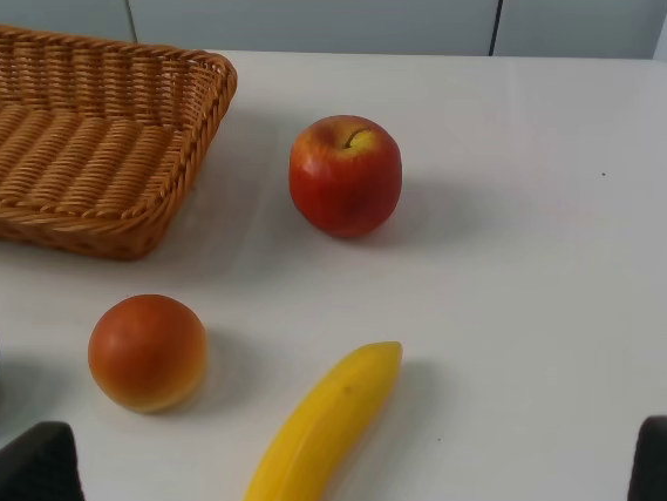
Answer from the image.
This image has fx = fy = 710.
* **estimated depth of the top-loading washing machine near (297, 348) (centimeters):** Not in the image.
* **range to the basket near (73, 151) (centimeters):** 56
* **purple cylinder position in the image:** No purple cylinder in this image.
